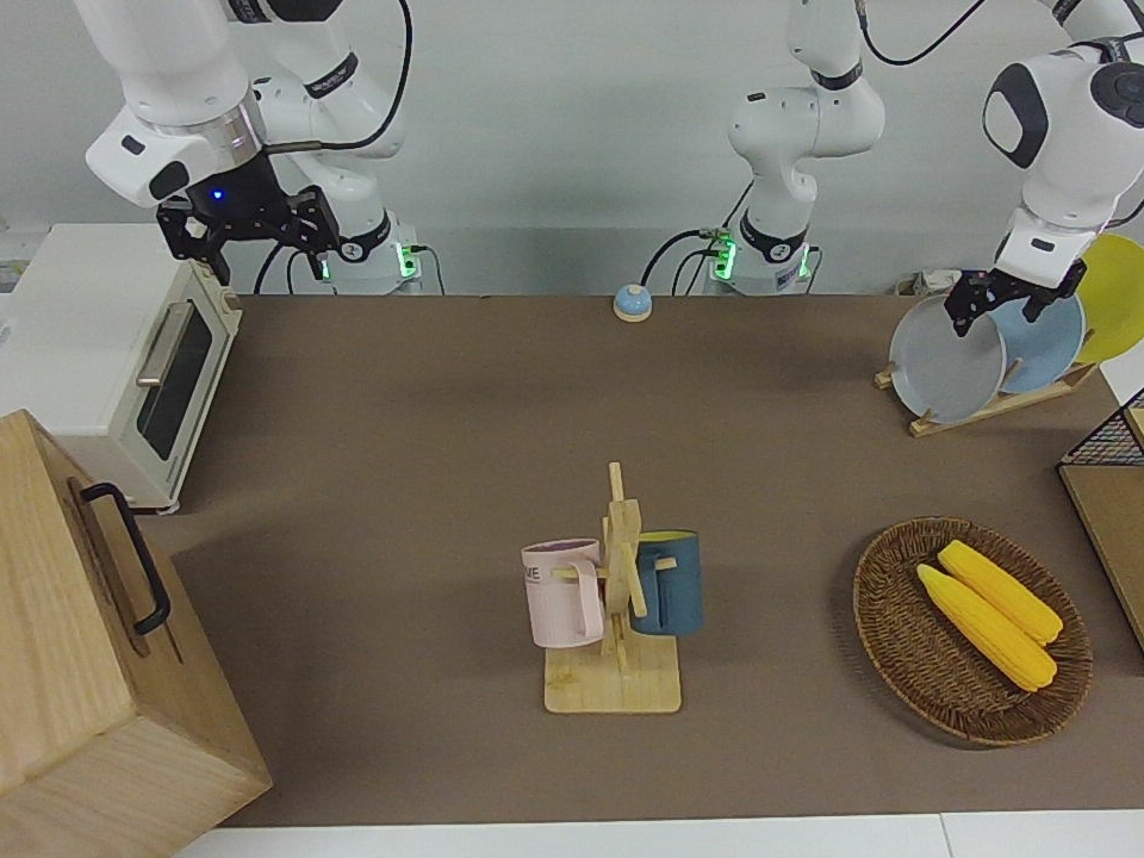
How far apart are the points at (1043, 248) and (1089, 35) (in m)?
0.243
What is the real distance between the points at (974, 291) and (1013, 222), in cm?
10.1
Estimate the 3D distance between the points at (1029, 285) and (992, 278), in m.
0.044
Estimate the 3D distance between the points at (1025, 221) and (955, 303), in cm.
15.0
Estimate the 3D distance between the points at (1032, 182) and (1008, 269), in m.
0.090
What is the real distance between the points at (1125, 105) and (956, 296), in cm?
27.3
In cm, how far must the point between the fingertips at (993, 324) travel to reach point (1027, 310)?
4.4
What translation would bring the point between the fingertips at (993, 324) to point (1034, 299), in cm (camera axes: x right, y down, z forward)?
3.7, -2.8, -2.9
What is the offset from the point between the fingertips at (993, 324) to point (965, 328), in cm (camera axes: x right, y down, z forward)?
-5.0, 0.8, -2.6
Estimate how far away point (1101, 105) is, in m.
0.655
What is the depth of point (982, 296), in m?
0.903
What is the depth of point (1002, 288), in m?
0.868
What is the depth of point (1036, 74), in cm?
72.6
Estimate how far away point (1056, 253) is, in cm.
75.5
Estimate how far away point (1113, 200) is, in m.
0.730
